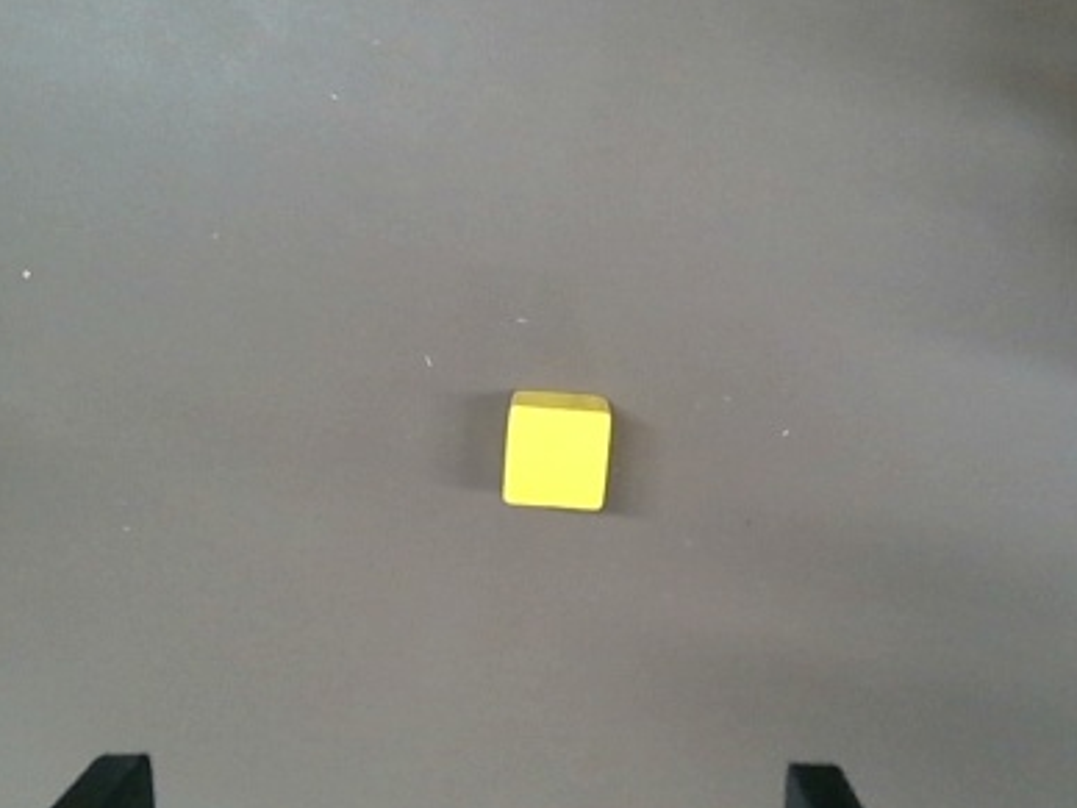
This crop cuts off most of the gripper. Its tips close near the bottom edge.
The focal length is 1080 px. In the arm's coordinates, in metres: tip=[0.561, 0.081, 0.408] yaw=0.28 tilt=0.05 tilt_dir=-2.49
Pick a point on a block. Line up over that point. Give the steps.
Block: at (559, 434)
Spot straight below the gripper: (558, 420)
Gap right in the image ≈ 0.000 m
Gap up in the image ≈ -0.006 m
Image right, in the arm's axes = (cos(yaw), sin(yaw)) = (cos(0.28), sin(0.28)) = (0.961, 0.276)
Image up, in the arm's axes = (-sin(yaw), cos(yaw)) = (-0.276, 0.961)
Move = gap right * image right + gap up * image up = 0.000 * (0.961, 0.276) + (-0.006) * (-0.276, 0.961) = (0.002, -0.006) m
Goal = tip + move = (0.561, 0.081) + (0.002, -0.006) = (0.563, 0.075) m
Length of the move = sqrt(0.002^2 + (-0.006)^2) = 0.006 m
Already lined up (within 0.02 m)? 0.006 < 0.02, so yes
